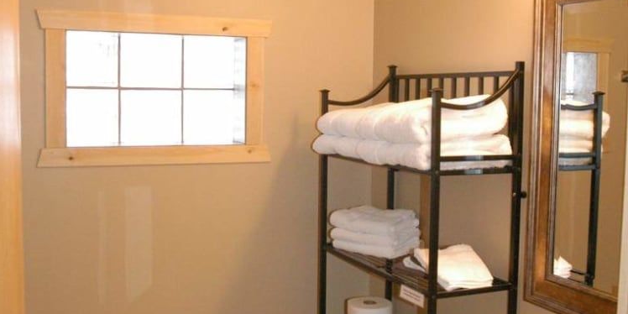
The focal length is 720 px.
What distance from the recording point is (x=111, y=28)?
2976mm

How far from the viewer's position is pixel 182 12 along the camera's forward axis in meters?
3.09

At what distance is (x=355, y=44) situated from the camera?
3.38 metres

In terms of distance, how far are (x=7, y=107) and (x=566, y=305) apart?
169cm

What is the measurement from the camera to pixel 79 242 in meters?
3.02

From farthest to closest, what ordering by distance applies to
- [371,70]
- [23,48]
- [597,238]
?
[371,70] > [23,48] > [597,238]

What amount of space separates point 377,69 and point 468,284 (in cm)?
134

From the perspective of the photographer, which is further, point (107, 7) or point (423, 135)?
point (107, 7)

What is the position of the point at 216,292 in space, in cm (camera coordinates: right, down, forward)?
(-44, 61, 324)

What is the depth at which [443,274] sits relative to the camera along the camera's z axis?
231 centimetres

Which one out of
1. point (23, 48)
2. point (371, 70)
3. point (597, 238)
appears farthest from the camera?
point (371, 70)

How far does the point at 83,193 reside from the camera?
3.01m

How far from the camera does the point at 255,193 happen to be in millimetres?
3263

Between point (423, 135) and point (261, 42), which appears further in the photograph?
point (261, 42)

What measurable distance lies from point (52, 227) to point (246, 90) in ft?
3.27

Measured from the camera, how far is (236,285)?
10.7 ft

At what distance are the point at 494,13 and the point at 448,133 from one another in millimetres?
564

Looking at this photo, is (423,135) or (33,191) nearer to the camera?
(423,135)

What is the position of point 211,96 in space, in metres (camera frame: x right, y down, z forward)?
(-0.46, -0.27, 3.26)

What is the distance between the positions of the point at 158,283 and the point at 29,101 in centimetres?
93

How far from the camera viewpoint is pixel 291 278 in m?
3.36

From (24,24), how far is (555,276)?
7.19ft

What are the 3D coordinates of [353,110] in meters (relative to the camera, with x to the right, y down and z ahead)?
(0.15, -0.17, 2.70)
